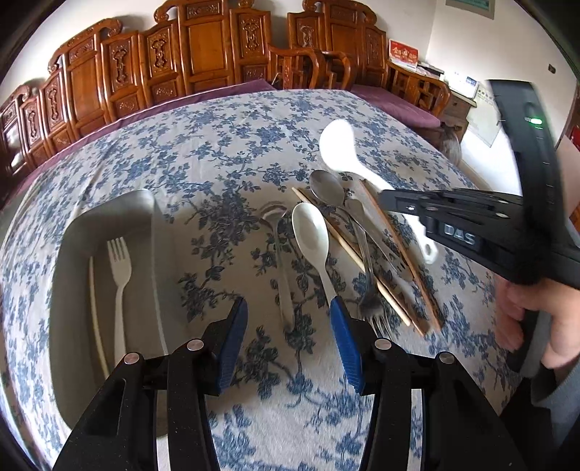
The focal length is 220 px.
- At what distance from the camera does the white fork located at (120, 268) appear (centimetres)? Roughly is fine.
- about 17 centimetres
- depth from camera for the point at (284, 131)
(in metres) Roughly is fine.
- about 0.35 metres
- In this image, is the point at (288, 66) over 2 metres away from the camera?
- no
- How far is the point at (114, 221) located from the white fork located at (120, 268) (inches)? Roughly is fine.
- about 2 inches
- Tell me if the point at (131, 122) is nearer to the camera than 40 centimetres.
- no
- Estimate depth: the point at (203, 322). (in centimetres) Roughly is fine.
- about 16 centimetres
